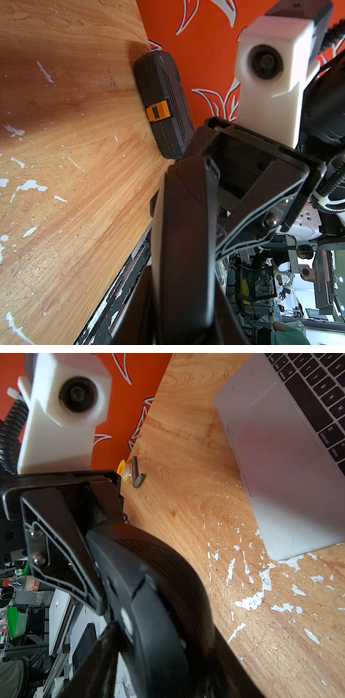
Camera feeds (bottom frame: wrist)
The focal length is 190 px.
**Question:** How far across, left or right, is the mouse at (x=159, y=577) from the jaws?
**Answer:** Left by 0.1 cm

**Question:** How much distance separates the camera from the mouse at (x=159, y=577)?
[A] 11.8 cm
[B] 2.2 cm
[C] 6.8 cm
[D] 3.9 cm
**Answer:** [C] 6.8 cm

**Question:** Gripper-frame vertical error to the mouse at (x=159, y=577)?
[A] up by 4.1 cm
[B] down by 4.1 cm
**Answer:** [A] up by 4.1 cm

